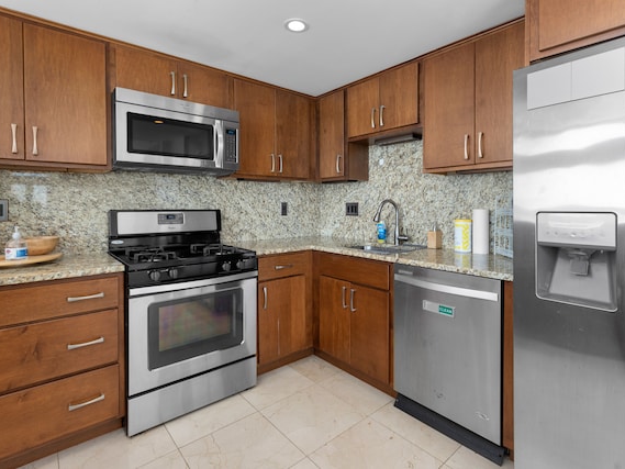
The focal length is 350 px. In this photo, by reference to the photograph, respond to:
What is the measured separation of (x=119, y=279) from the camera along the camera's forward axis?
1.85 meters

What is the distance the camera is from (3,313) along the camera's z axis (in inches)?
61.3

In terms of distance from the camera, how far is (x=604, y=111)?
120 cm

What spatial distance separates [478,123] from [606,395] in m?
1.46

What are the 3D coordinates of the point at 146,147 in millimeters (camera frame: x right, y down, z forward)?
(-1012, -529, 2133)

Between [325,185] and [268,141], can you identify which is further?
[325,185]

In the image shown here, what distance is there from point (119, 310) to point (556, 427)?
208 centimetres

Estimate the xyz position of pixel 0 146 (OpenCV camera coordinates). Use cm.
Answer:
(-160, -45, 180)

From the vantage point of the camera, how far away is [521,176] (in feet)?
4.62

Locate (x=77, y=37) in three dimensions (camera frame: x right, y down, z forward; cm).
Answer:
(-133, -111, 198)

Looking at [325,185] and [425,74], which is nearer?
[425,74]

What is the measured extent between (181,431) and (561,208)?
2140 millimetres

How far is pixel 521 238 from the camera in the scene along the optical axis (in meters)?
1.42

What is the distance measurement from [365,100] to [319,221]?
1.30 metres

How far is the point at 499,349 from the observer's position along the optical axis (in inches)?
64.8

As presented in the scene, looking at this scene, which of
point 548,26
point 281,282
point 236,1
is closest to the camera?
point 548,26

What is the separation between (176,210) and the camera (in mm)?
2620

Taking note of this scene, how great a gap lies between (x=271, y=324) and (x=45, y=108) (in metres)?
1.88

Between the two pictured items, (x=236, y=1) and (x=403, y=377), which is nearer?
(x=236, y=1)

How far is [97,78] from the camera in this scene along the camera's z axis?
2053mm

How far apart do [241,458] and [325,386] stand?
82 centimetres

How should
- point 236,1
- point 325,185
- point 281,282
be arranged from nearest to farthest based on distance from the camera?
point 236,1
point 281,282
point 325,185

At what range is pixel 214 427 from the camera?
1965 mm
